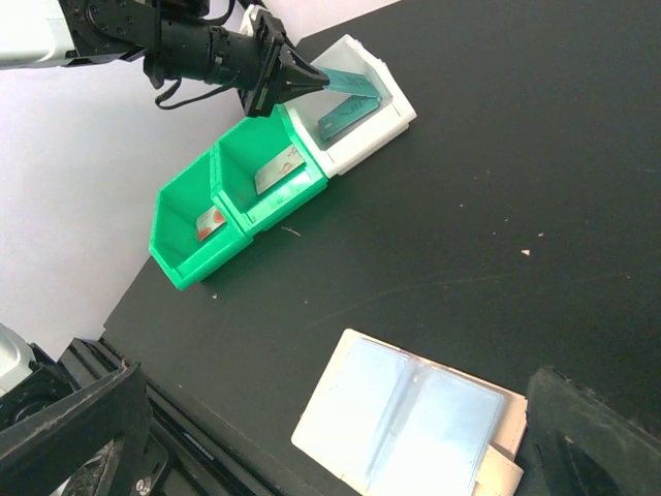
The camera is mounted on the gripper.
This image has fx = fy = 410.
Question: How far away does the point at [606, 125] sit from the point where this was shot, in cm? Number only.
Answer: 32.8

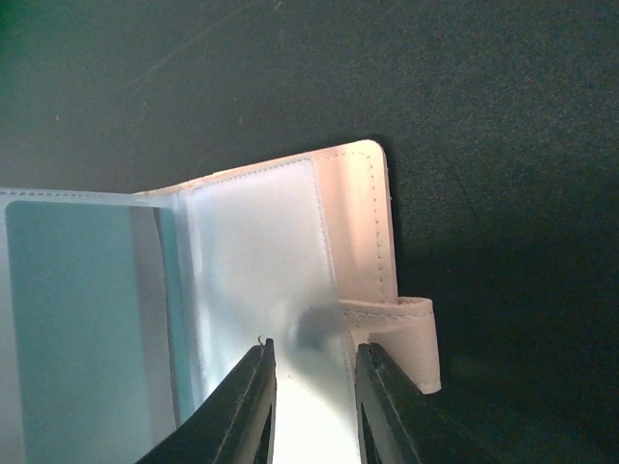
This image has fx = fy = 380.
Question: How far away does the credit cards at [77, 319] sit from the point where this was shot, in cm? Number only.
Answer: 9.7

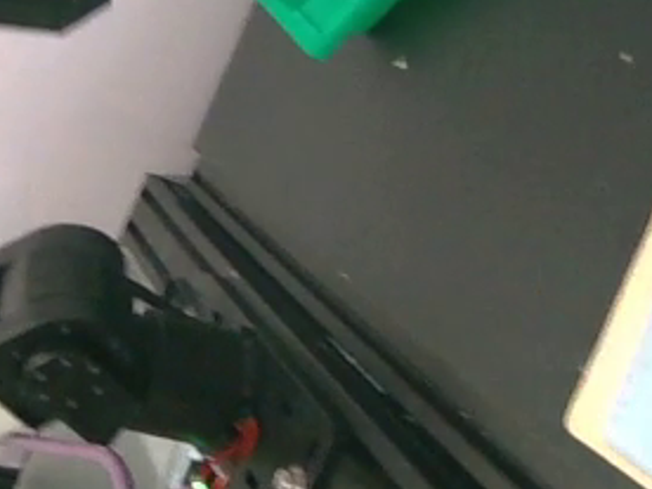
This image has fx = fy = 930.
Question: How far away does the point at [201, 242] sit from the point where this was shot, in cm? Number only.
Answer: 62.5

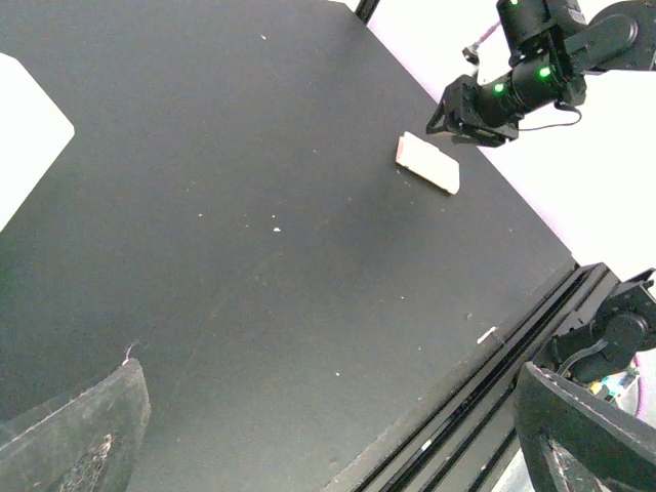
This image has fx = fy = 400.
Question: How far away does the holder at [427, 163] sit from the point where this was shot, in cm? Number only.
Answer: 61.5

